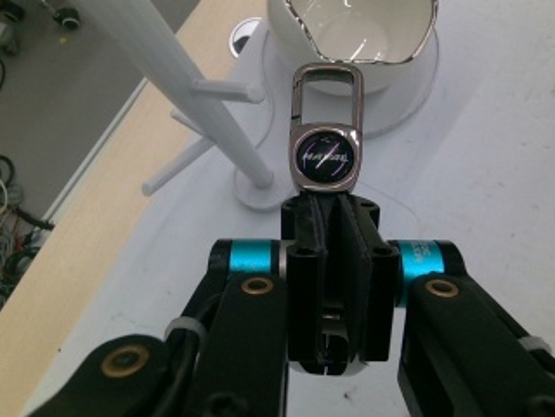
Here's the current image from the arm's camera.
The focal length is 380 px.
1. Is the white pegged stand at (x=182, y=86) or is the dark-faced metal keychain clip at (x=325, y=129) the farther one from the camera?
The white pegged stand.
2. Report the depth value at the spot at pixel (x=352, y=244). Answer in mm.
92mm.
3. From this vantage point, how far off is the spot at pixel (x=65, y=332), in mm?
373mm.
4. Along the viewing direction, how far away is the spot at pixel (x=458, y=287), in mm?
72mm.
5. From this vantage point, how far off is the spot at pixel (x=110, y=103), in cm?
113.7cm.
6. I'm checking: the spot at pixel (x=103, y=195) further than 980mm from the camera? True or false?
False.
